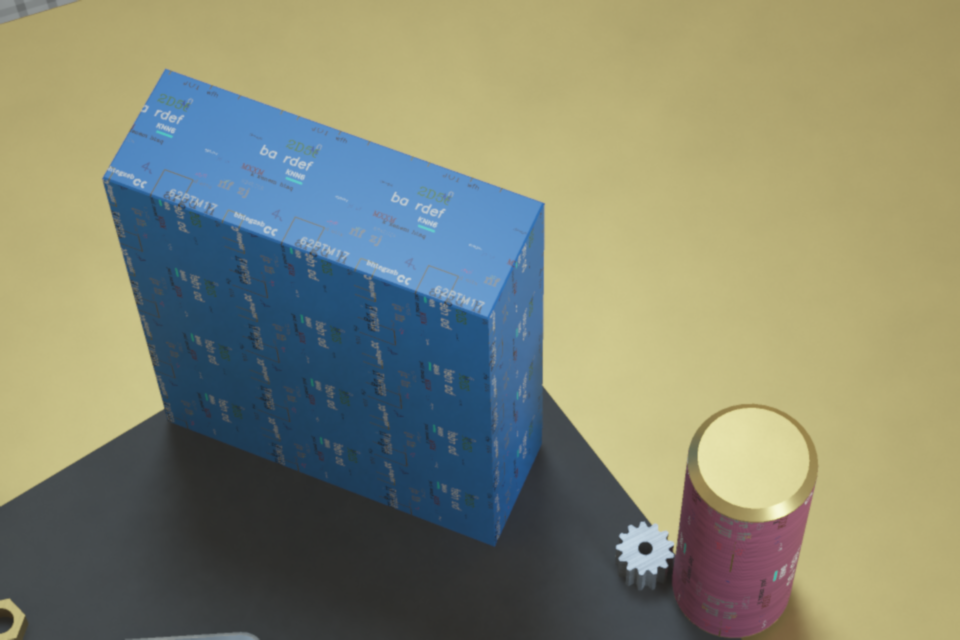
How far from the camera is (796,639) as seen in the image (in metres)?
1.17

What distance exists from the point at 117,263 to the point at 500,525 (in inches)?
9.19

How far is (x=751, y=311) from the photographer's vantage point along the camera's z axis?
1.25 metres

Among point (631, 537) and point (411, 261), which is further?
point (631, 537)

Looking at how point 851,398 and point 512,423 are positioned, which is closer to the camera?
point 512,423

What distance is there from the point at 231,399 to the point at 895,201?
13.47 inches

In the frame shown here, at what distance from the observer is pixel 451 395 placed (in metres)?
1.07

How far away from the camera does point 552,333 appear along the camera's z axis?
1.25 m

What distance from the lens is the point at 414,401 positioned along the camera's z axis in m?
1.09

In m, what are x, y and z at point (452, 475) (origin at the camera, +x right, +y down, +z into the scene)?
(-0.012, 0.068, 1.144)

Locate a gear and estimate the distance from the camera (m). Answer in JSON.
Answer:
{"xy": [644, 556], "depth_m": 1.171}

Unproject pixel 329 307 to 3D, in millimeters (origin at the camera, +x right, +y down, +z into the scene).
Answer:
(-60, -5, 1051)

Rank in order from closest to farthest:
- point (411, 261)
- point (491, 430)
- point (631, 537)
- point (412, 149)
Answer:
point (411, 261), point (491, 430), point (631, 537), point (412, 149)

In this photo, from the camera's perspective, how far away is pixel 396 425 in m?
1.12

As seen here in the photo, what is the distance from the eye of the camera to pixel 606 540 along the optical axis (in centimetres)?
119.4

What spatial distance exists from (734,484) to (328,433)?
0.20 m

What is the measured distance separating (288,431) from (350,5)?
0.869 ft

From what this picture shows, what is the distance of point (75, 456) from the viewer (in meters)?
1.22
